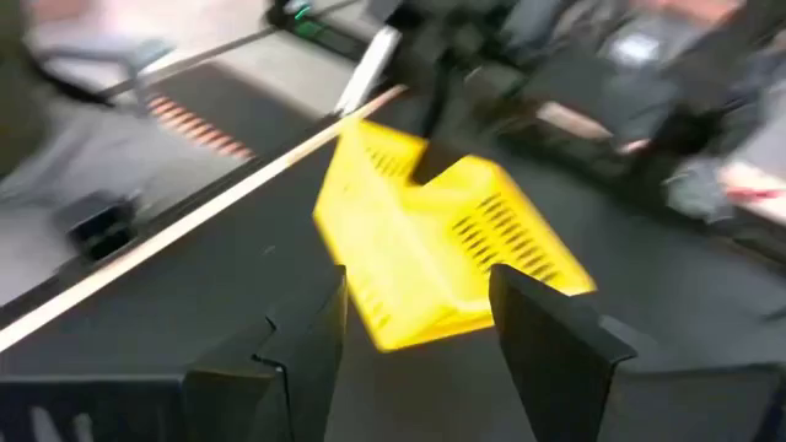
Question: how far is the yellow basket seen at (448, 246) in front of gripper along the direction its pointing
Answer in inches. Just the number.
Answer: 6.7

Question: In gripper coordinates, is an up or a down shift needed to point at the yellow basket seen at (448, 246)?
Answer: down

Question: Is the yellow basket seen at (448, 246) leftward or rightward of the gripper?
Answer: right

